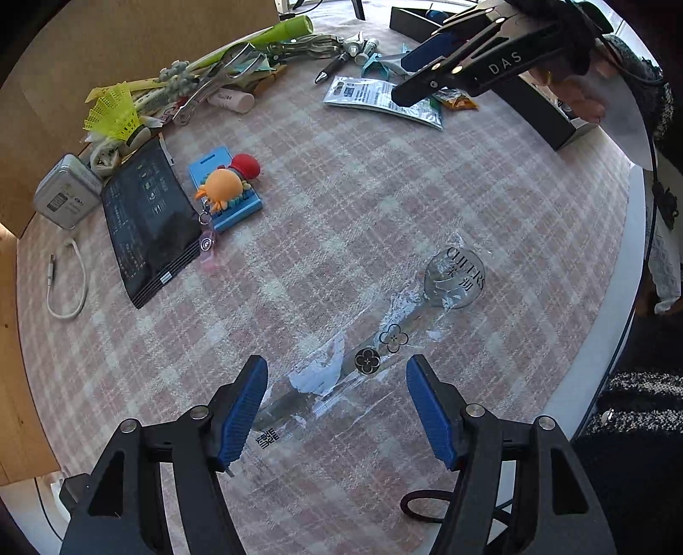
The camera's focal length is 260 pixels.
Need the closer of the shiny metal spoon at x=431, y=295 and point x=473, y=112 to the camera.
the shiny metal spoon at x=431, y=295

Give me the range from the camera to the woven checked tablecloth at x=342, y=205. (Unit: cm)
16.5 cm

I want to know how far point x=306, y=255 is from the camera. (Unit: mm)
156 mm

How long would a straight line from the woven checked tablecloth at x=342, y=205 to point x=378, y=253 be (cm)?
4.0 cm

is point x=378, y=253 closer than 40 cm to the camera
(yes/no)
yes

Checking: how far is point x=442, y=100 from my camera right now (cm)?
18.8 cm

